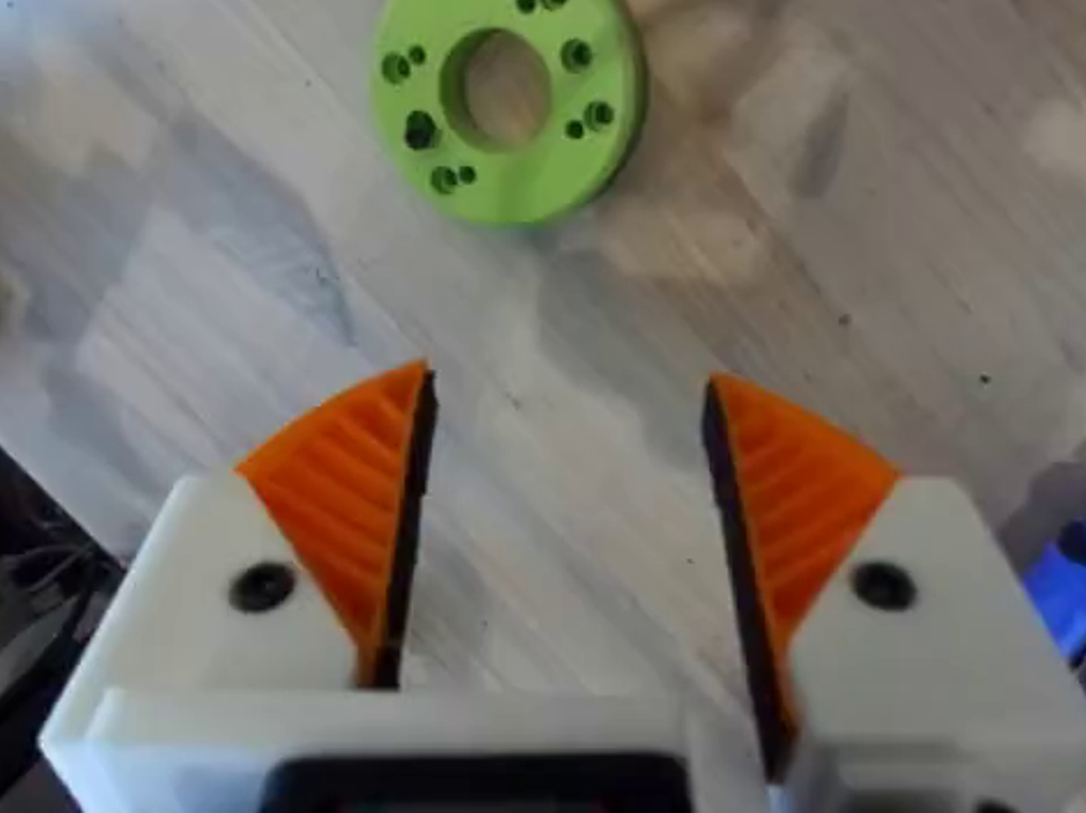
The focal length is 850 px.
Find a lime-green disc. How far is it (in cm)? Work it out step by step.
Position in the image: (500, 185)
Edge pixels: (375, 102), (643, 102)
Size in pixels = 643 − 375 = 268 px
Real size ≈ 8.7 cm
Depth = focal length × real size / size in pixels = 850 × 8.7 / 268 = 27.6 cm
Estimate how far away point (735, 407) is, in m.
0.19
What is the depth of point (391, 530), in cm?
16.6
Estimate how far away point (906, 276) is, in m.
0.28
